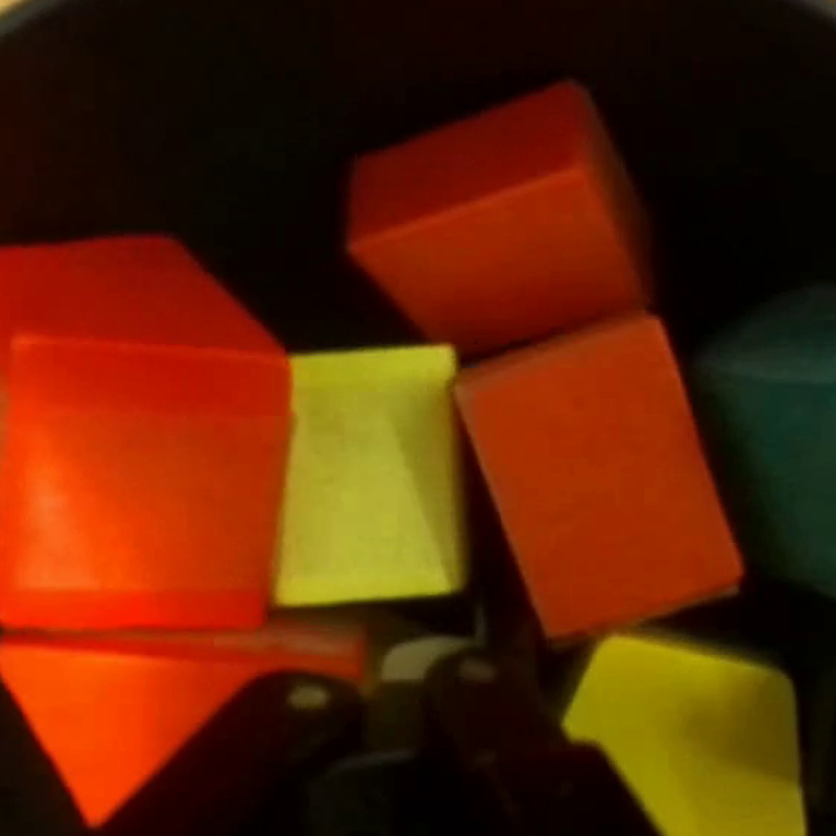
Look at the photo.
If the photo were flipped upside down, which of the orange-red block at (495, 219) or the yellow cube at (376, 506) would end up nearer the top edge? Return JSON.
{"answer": "the yellow cube"}
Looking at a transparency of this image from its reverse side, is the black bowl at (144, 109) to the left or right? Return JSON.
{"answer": "right"}
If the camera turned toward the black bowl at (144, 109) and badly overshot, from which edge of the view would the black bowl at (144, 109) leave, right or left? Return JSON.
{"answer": "right"}
